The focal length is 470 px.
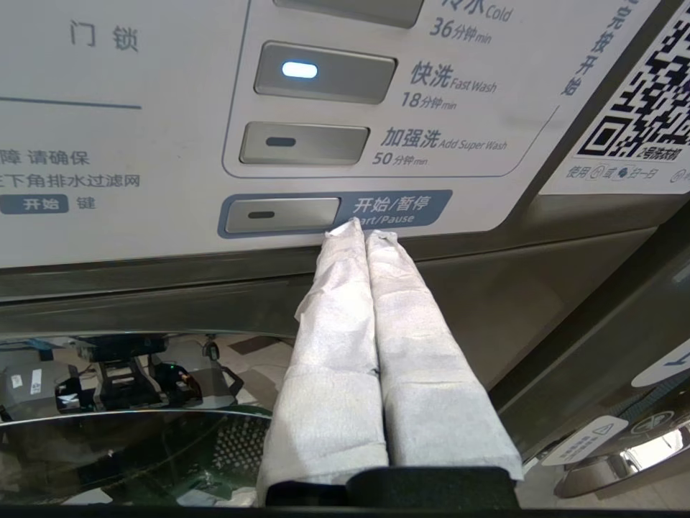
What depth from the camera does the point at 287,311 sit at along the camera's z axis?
14.4 cm

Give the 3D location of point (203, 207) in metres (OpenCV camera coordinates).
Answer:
(-0.031, -0.011, 0.099)

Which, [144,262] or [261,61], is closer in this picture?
[261,61]

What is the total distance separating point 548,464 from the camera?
0.505m

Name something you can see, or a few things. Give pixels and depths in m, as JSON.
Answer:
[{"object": "control panel", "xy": [77, 143], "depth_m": 0.077}, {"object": "Fast Wash light", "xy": [300, 70], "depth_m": 0.085}]

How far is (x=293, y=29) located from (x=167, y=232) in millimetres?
49

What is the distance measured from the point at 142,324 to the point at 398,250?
0.231 feet

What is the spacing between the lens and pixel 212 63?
3.04 inches

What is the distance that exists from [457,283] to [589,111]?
0.073 m

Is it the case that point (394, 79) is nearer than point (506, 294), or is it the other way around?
point (394, 79)

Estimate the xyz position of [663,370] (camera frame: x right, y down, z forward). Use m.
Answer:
(0.244, 0.086, 0.368)

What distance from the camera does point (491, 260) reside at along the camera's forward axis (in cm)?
17.7

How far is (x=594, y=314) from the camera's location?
0.335 meters

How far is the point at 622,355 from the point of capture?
34.8 centimetres

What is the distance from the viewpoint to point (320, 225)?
119mm

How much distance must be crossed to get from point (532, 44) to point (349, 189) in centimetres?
5.1

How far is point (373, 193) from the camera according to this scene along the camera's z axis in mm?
118
